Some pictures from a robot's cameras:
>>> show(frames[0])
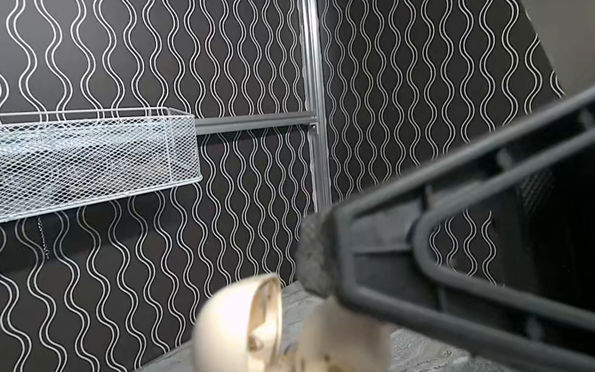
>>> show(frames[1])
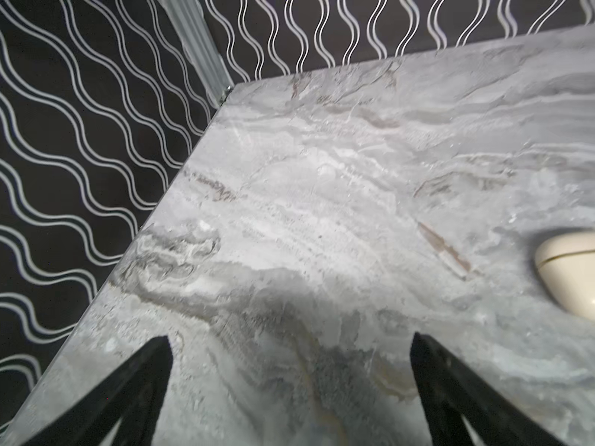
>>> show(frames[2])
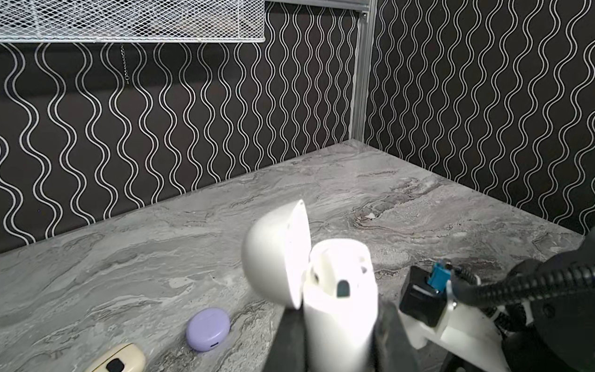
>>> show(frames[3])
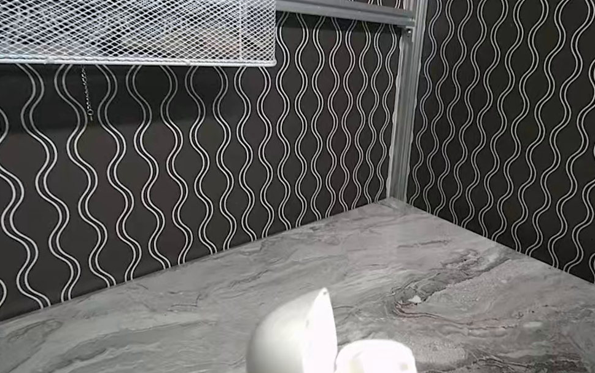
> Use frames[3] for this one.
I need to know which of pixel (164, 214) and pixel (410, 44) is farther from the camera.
pixel (410, 44)
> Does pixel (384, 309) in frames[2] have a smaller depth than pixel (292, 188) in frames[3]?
yes
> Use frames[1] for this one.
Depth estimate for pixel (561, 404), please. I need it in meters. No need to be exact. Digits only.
0.13
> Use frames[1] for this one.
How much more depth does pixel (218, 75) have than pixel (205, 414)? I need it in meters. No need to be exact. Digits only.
0.30
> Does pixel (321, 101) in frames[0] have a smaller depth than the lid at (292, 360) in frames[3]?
no
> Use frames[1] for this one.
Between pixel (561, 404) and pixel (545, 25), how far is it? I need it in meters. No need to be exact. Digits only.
0.43
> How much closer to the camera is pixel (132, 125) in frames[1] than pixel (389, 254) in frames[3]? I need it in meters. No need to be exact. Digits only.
0.43
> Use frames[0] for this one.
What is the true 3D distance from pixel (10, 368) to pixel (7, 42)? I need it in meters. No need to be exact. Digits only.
0.45
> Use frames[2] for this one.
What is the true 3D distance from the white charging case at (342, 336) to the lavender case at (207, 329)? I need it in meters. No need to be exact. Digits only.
0.38
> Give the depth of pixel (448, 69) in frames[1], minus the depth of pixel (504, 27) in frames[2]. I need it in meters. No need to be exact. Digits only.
-0.31
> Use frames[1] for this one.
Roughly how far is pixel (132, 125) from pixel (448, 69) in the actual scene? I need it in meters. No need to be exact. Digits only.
0.41
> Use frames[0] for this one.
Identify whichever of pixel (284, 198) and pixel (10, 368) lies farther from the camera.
pixel (284, 198)
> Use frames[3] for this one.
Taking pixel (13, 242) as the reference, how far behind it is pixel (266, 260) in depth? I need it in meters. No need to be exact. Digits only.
0.11
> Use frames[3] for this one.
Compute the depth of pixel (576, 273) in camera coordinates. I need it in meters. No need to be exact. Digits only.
0.71
